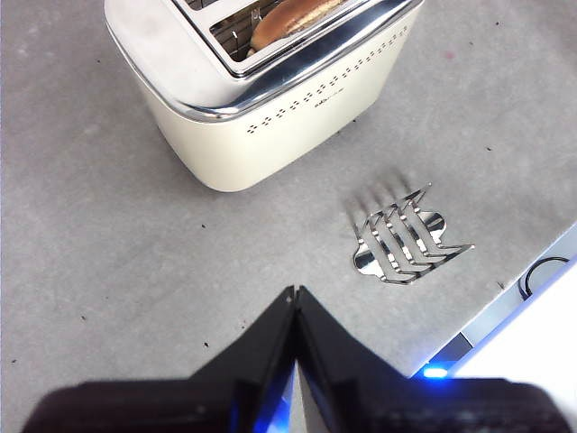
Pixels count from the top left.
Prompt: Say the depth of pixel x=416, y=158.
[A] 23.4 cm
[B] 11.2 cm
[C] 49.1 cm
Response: [C]

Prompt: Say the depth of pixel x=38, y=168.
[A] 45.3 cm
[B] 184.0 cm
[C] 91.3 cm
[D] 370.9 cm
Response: [A]

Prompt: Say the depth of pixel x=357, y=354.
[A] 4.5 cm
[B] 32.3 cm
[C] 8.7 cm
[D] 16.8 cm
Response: [C]

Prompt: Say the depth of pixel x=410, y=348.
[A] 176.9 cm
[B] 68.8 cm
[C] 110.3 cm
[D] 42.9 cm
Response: [D]

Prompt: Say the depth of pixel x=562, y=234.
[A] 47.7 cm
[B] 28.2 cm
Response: [A]

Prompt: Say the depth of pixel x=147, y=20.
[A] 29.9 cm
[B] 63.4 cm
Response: [A]

